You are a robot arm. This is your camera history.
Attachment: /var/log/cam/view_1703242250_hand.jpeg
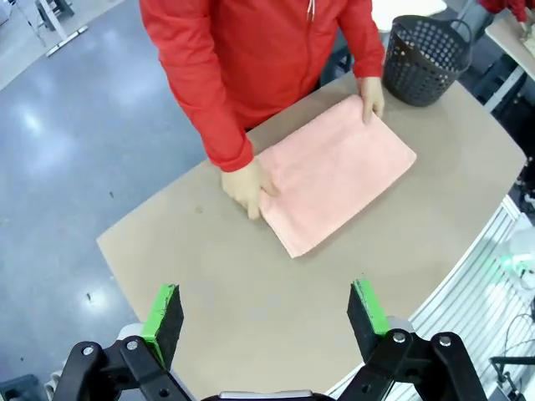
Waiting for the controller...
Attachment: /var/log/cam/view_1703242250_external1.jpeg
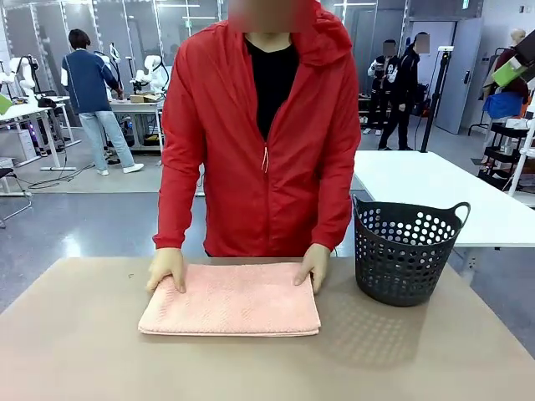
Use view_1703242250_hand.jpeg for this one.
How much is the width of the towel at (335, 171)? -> 24.7 cm
